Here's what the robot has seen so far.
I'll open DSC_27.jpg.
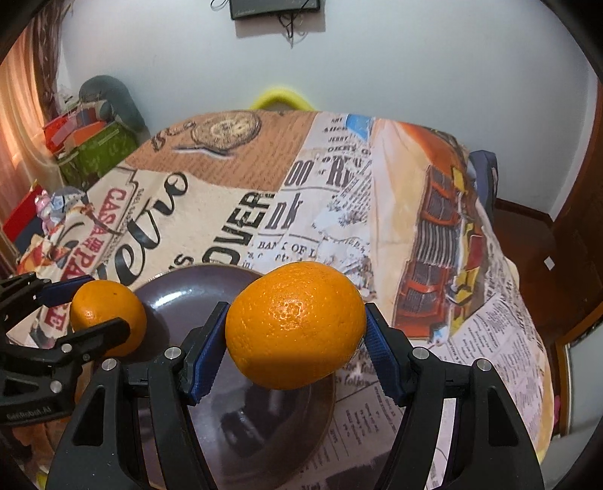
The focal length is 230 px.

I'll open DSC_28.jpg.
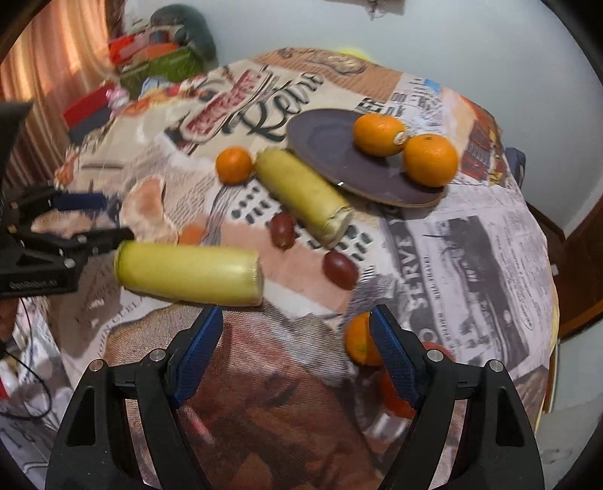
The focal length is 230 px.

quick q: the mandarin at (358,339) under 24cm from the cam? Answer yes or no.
Yes
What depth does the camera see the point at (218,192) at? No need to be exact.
21cm, roughly.
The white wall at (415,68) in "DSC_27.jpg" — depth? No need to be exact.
Depth: 71cm.
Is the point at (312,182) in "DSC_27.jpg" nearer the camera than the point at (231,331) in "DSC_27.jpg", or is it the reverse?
The point at (231,331) in "DSC_27.jpg" is closer to the camera.
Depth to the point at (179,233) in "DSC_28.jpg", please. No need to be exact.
I'd estimate 18cm.
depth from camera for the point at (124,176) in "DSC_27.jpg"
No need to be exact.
32cm or so.
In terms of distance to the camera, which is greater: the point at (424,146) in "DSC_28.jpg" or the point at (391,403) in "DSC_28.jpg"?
The point at (424,146) in "DSC_28.jpg" is the farther one.
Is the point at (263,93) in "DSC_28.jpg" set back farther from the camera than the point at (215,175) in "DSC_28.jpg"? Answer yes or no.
Yes
